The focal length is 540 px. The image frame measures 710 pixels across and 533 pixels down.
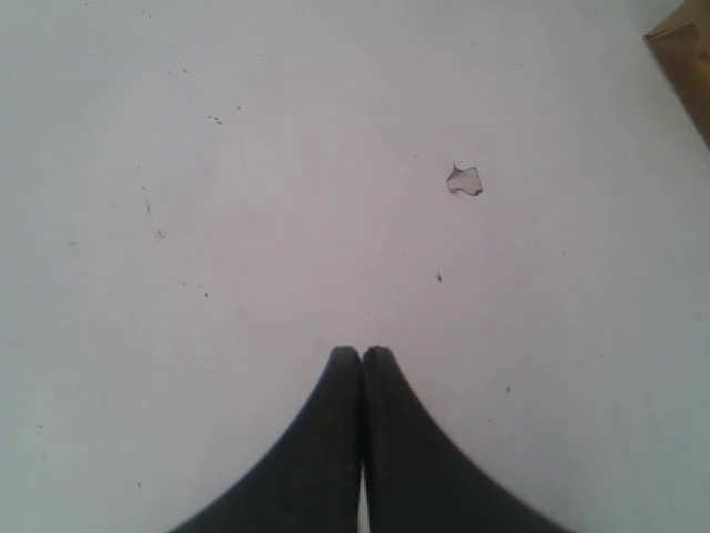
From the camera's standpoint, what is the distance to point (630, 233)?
0.32 meters

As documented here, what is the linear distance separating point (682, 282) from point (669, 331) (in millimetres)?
38

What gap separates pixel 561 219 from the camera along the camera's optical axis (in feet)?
1.02

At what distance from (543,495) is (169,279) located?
179 mm

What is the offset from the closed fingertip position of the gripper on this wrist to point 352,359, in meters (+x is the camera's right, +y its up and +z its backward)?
(-0.002, 0.009, 0.011)

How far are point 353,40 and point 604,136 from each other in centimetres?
18.0

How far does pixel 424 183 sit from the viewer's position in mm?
309

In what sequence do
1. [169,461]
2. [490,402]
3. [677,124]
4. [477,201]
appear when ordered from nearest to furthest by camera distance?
1. [169,461]
2. [490,402]
3. [477,201]
4. [677,124]

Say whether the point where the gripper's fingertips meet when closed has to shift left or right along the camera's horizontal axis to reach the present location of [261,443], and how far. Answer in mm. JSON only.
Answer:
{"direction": "left", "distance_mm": 37}

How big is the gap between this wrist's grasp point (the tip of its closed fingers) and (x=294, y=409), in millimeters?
109

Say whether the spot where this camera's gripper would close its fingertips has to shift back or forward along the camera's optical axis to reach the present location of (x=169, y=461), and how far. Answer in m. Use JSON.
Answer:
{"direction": "forward", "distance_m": 0.080}

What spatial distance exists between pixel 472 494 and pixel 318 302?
18.6 centimetres

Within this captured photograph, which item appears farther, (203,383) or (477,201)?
(477,201)

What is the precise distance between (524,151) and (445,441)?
0.29 metres

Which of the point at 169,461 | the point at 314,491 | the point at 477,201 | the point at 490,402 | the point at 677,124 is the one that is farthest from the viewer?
the point at 677,124

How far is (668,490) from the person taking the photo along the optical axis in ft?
0.75

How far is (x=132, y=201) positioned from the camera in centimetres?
26.5

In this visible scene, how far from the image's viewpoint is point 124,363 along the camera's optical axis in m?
0.22

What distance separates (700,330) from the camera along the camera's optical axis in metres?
0.28

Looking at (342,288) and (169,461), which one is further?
(342,288)

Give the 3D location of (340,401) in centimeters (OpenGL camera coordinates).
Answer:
(-0.2, -2.7, -9.1)

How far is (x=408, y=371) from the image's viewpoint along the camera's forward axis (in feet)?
0.78

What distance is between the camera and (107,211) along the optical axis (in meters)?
0.26

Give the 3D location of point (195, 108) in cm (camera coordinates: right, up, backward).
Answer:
(-8.9, 7.5, -31.1)

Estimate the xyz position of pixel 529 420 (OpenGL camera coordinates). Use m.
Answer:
(0.075, -0.076, -0.235)

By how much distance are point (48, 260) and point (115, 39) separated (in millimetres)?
161

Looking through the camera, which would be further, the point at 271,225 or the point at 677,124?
the point at 677,124
